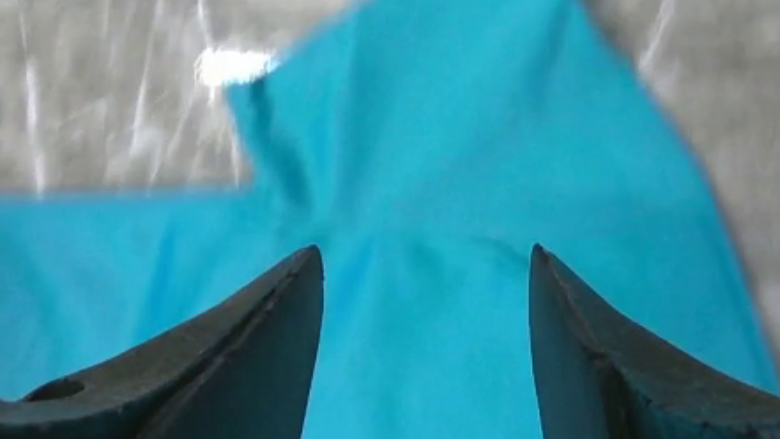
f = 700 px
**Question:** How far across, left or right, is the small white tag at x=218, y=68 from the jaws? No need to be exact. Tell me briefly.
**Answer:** About 93mm left, I think.

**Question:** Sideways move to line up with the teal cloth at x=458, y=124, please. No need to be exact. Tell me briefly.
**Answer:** Roughly 9mm right.

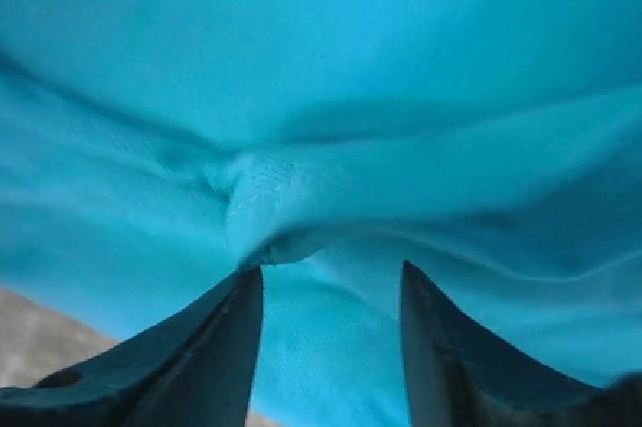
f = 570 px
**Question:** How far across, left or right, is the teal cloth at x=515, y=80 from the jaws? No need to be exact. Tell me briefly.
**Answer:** About 49mm right, I think.

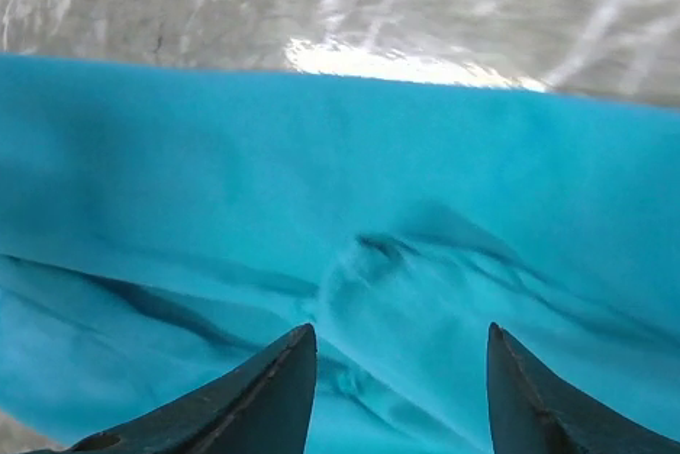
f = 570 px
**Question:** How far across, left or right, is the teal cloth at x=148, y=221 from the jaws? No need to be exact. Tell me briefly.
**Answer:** About 126mm left, I think.

